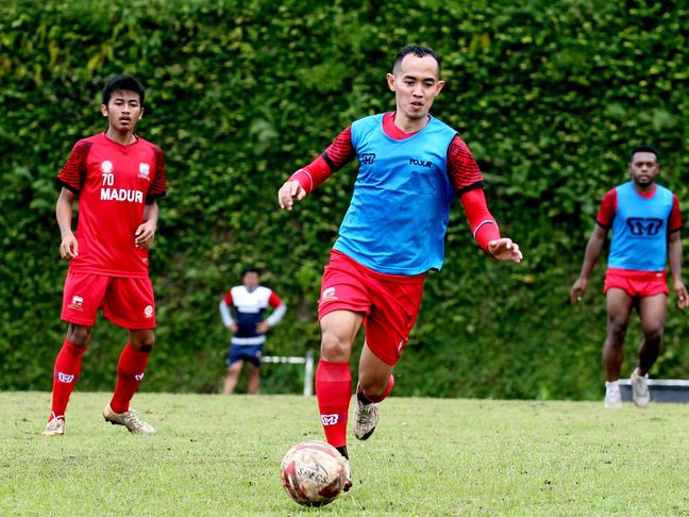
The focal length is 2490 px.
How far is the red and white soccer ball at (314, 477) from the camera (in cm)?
1013.3
